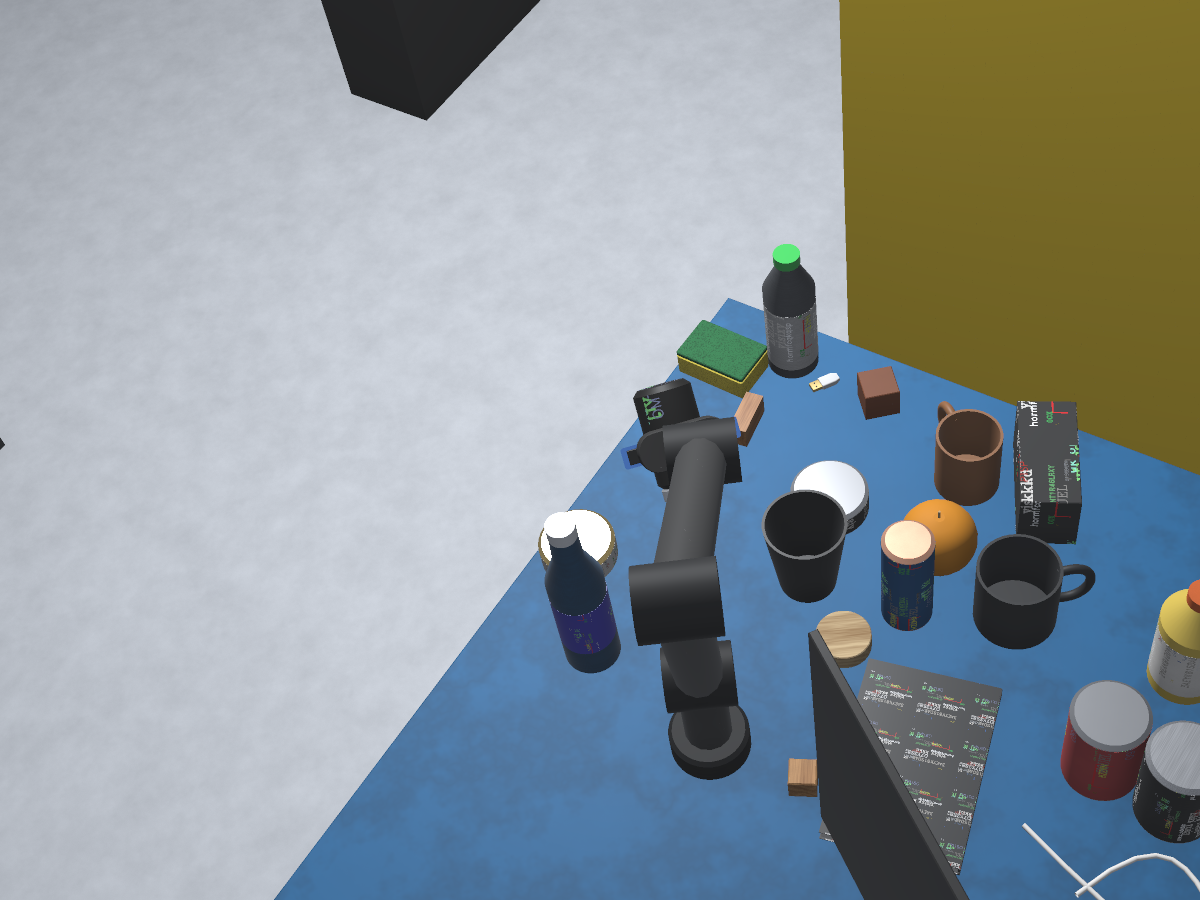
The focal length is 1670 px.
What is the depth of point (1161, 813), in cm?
152.7
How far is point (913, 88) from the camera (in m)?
2.073
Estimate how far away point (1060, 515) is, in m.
1.738
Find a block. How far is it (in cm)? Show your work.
Location: (878, 392)
Endpoints: (873, 369), (883, 415)
Apparent size = √((883 - 873)² + (415 - 369)²) = 47 px
Physical size ≈ 5.3 cm
Distance from the camera = focal length × physical size / apparent size = 1670 × 5.3 / 47 = 188.3 cm
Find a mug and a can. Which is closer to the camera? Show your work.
Mug: at (1022, 581), depth ≈ 175.3 cm
Can: at (1105, 739), depth ≈ 151.9 cm
Comparison: 151.9 < 175.3
Closer: can
